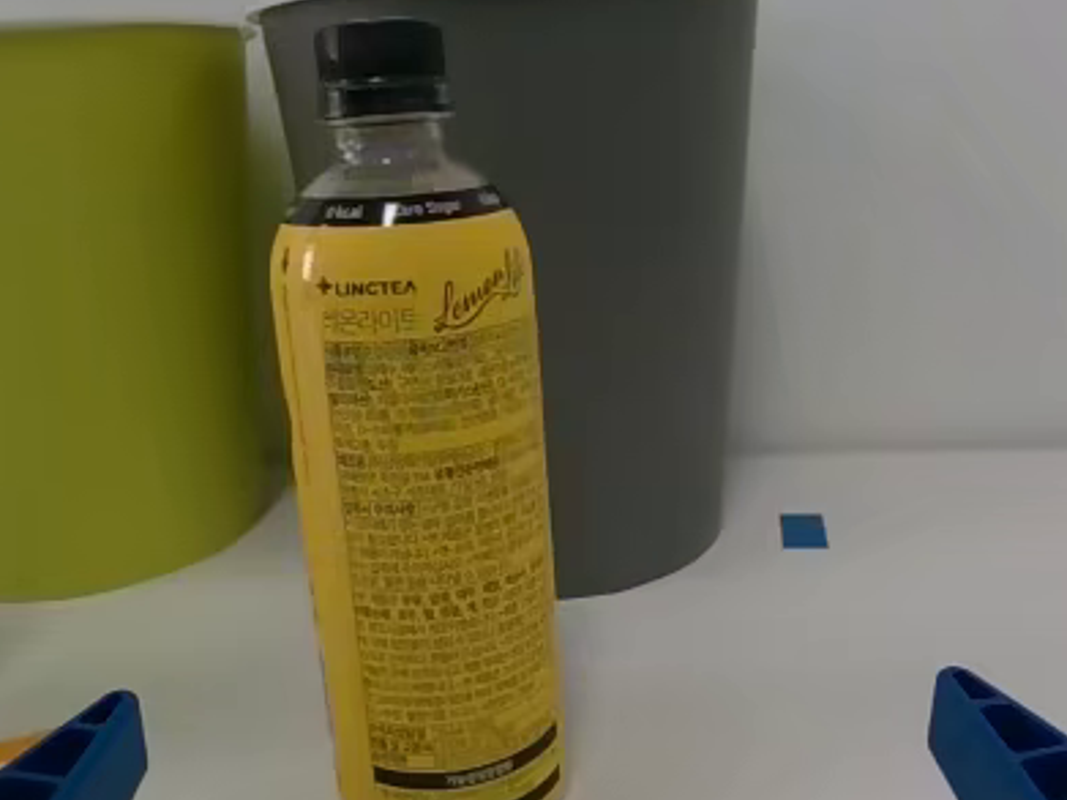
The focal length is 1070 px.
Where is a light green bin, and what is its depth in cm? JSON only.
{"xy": [69, 301], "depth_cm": 41.5}
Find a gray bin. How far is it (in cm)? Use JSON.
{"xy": [615, 266], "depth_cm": 37.9}
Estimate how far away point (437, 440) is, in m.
0.241
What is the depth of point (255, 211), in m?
0.530
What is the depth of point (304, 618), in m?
0.419
